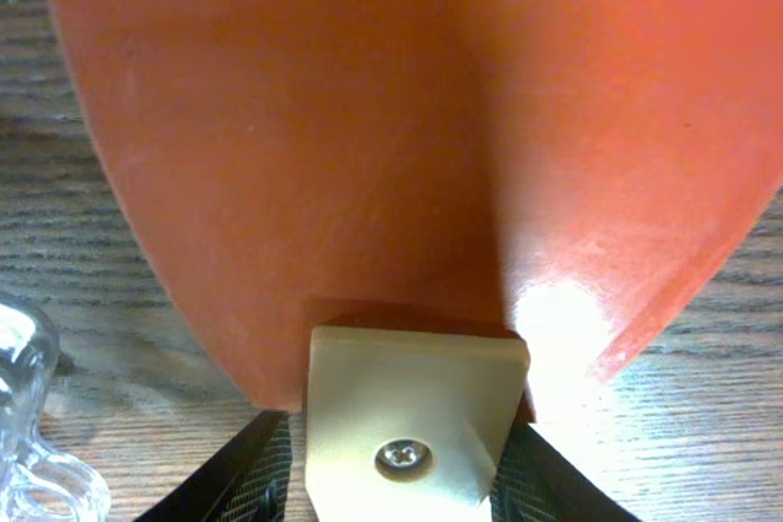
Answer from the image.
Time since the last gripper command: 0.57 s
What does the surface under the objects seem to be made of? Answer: Wood or wood-look material
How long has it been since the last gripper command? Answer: It has been 0.57 s since the last gripper command.
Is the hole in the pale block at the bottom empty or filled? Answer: It is filled, with a screw head visible inside it.
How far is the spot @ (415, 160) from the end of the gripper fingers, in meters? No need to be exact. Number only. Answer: 0.06
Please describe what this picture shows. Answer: A close view from a gripper shows a large, shiny orange-red object on a grey-brown wood-grain surface, with a pale block holding a screw and dark ridged parts at the bottom, and a clear, shiny object at the lower left.
